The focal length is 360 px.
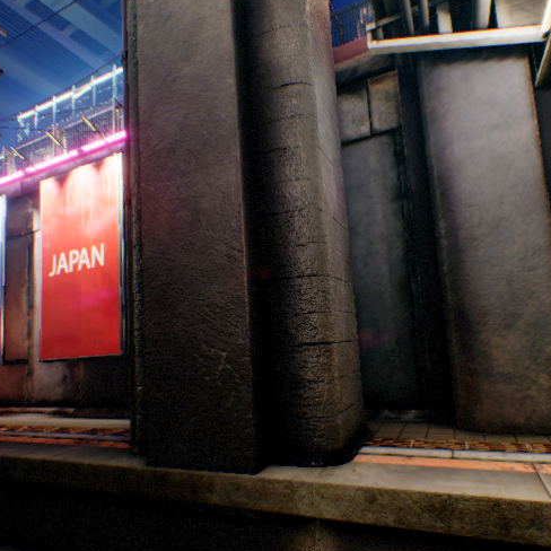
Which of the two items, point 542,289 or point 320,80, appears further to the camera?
point 320,80

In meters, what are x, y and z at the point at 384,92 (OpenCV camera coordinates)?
(1.95, -3.21, 6.47)

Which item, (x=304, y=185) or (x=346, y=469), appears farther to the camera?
(x=304, y=185)

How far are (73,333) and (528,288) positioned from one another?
8801mm

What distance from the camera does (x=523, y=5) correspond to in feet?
14.4

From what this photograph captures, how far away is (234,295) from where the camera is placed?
4134 millimetres

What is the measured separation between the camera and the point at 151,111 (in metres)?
5.13

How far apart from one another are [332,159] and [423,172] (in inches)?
65.3

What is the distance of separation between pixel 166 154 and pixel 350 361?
3578 mm

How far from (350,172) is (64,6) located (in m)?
36.6

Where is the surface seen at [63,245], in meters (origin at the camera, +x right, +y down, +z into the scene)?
(-4.88, -0.65, 8.98)

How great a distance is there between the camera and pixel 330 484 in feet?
10.8

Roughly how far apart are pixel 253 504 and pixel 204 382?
4.55ft

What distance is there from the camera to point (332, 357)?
406cm

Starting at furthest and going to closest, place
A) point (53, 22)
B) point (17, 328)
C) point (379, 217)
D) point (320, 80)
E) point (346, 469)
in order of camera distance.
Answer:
point (53, 22) > point (17, 328) > point (379, 217) > point (320, 80) > point (346, 469)

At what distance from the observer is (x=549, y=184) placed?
15.4ft

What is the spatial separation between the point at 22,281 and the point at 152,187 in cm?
803

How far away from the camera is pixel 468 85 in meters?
5.03

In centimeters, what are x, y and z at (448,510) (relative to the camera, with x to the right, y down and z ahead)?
(146, 198, 279)

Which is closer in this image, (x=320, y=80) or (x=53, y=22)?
(x=320, y=80)

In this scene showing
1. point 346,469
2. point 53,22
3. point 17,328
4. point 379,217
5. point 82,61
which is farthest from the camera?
point 82,61

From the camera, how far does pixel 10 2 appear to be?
116ft

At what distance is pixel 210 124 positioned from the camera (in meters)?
4.62
